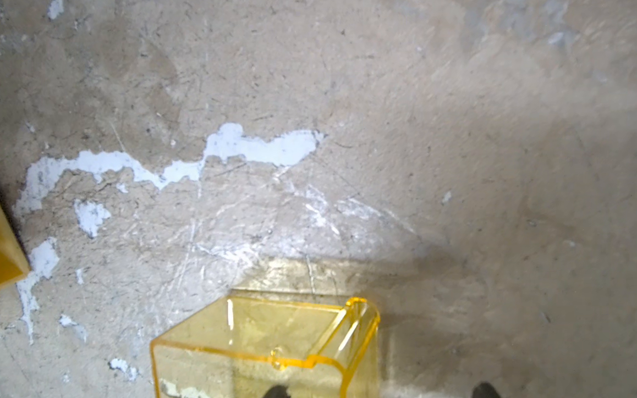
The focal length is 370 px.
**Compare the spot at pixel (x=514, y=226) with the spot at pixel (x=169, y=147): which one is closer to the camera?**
The spot at pixel (x=514, y=226)

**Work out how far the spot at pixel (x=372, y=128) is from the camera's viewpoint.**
About 11.1 centimetres

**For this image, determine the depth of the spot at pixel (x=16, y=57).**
About 15.4 centimetres

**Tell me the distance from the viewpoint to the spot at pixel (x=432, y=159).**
About 10.6 centimetres

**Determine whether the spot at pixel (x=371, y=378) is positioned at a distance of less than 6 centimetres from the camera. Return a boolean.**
False

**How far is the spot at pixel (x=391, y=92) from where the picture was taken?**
About 10.7 centimetres

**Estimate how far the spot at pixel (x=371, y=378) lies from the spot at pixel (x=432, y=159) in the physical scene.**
About 6.6 centimetres

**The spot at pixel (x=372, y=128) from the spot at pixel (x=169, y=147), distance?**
About 7.2 centimetres

